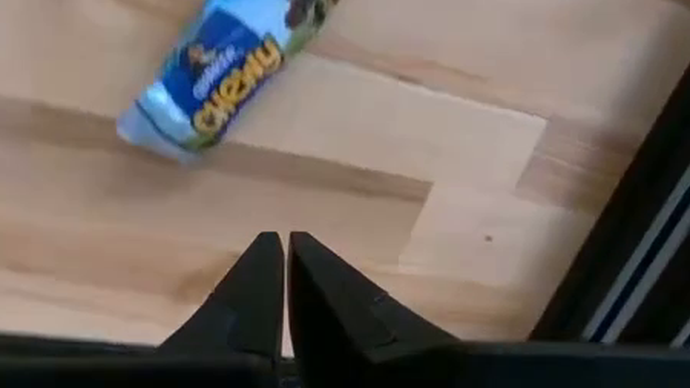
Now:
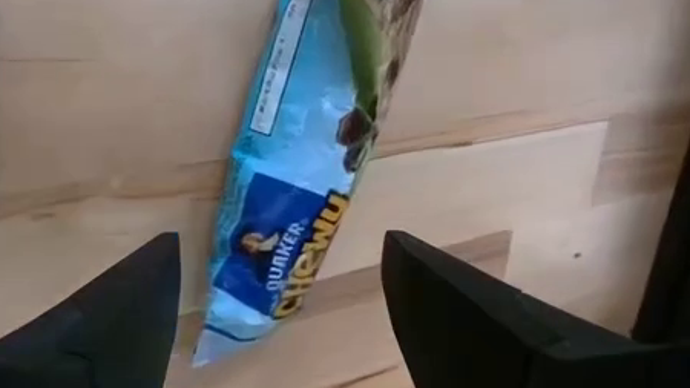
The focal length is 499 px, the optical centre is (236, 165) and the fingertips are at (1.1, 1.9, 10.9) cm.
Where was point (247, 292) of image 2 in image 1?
[177, 90]
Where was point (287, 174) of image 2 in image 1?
[240, 14]
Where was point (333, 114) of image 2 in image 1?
out of view
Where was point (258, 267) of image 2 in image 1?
[192, 73]
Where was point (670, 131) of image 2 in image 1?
[608, 157]
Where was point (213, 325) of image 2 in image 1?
[143, 106]
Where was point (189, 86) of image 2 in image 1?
out of view
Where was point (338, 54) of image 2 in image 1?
out of view
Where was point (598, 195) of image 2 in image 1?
[522, 188]
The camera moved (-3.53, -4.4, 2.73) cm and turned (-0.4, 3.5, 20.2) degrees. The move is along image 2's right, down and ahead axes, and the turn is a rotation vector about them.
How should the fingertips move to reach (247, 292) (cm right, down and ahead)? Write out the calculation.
Same point in image 1: (177, 90)
Lens distortion: small
Without the rotation = (177, 90) rotated by (0.4, -3.5, -20.2) degrees = (123, 116)
Parallax in y = 116 − 292 = -176 px
Pixels from centre = 116 − 165 = -49 px
Depth = (focal length × move down − pixels from centre × move ahead) ÷ parallax = (499 × (-4.4) − (-49) × 2.73) ÷ (-176) = (-2195.6 − (-133.77)) ÷ (-176) = -2061.83 ÷ (-176) = 11.7 cm
Right of the camera = (x − centre x) × depth ÷ focal length = (247 − 236) × 11.7 ÷ 499 = 0.3 cm
Down from the camera = (y − centre y) × depth ÷ focal length = (292 − 165) × 11.7 ÷ 499 = 3.0 cm
Offset = (right, down, depth) − fingertips = (0.3, 3.0, 11.7) − (1.1, 1.9, 10.9) = (-0.8, 1.1, 0.8) cm
Between the fingers? maybe
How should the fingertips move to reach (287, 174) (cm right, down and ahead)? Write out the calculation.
Same point in image 1: (240, 14)
Lens distortion: small
Without the rotation = (240, 14) rotated by (0.4, -3.5, -20.2) degrees = (157, 23)
Parallax in y = 23 − 174 = -151 px
Pixels from centre = 23 − 165 = -142 px
Depth = (focal length × move down − pixels from centre × move ahead) ÷ parallax = (499 × (-4.4) − (-142) × 2.73) ÷ (-151) = (-2195.6 − (-387.66)) ÷ (-151) = -1807.94 ÷ (-151) = 12.0 cm
Right of the camera = (x − centre x) × depth ÷ focal length = (287 − 236) × 12.0 ÷ 499 = 1.2 cm
Down from the camera = (y − centre y) × depth ÷ focal length = (174 − 165) × 12.0 ÷ 499 = 0.2 cm
Offset = (right, down, depth) − fingertips = (1.2, 0.2, 12.0) − (1.1, 1.9, 10.9) = (0.1, -1.7, 1.1) cm
Between the fingers? no
